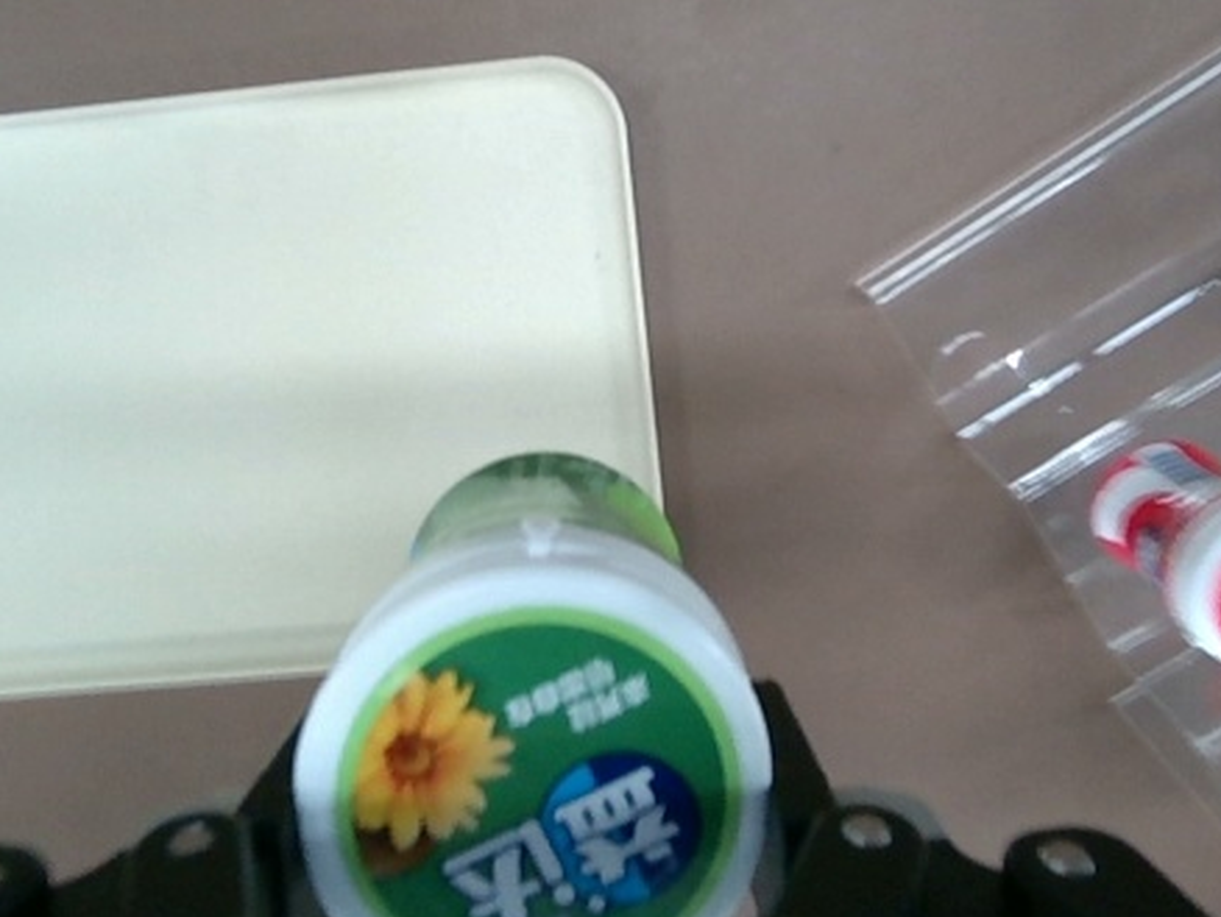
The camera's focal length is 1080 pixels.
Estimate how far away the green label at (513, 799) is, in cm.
12.1
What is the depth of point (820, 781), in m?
0.116
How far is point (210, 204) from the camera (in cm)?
47.0
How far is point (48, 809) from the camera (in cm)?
52.0
